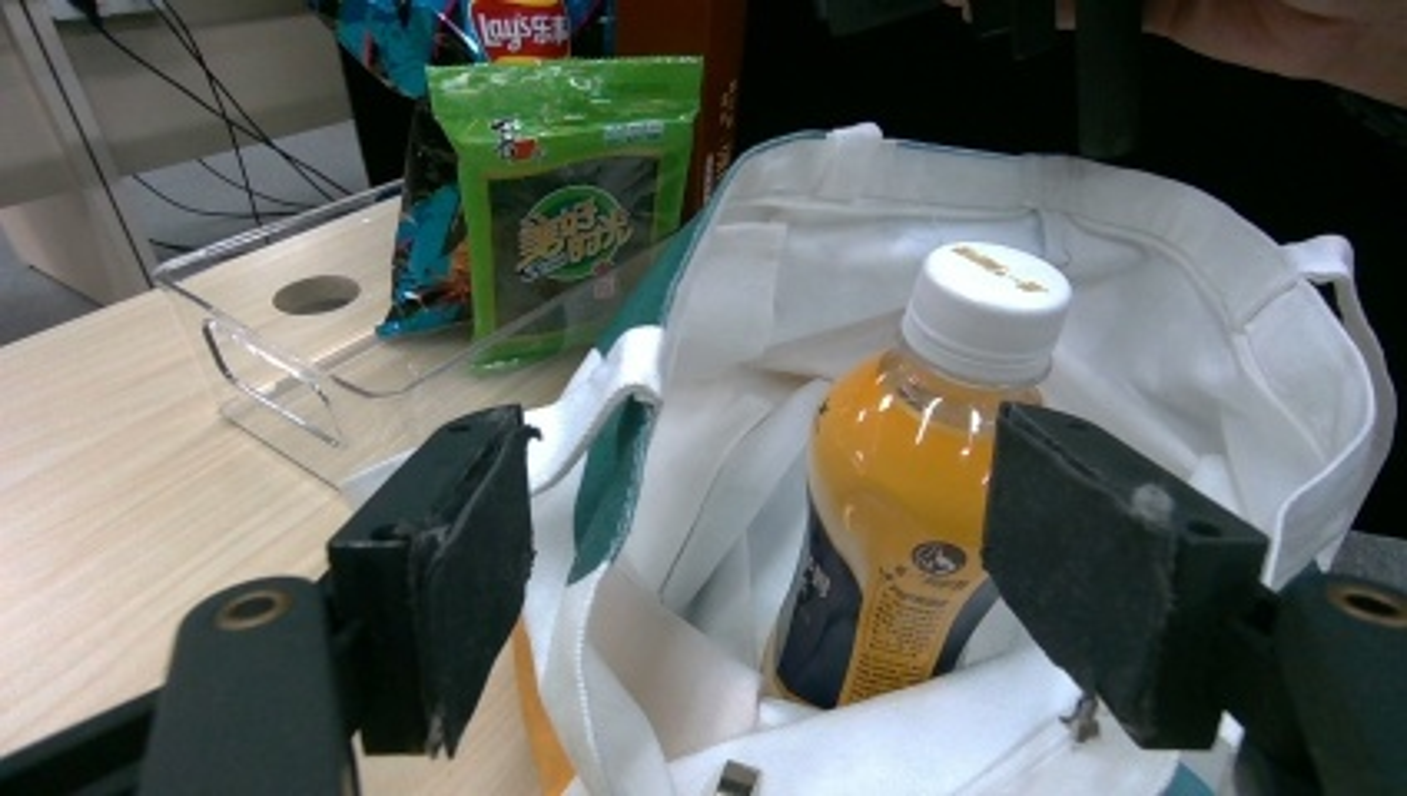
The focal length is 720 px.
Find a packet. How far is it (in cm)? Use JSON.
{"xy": [569, 131], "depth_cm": 30.0}
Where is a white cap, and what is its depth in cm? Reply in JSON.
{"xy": [983, 316], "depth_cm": 13.6}
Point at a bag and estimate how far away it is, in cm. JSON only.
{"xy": [1212, 363], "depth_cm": 27.1}
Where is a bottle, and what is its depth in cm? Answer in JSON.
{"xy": [890, 598], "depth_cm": 17.1}
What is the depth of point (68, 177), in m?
1.269
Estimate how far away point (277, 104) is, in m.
1.484
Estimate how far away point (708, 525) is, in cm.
29.7
